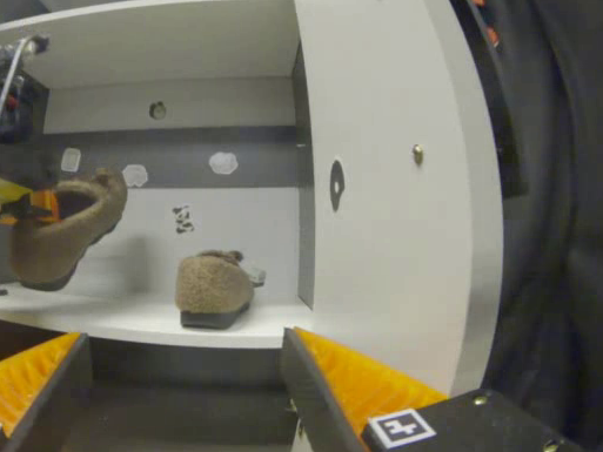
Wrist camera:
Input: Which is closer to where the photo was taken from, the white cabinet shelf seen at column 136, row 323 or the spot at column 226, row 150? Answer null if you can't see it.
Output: The white cabinet shelf seen at column 136, row 323.
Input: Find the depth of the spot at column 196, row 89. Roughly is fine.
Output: 63 cm.
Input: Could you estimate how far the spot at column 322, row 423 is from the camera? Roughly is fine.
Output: 10 cm.
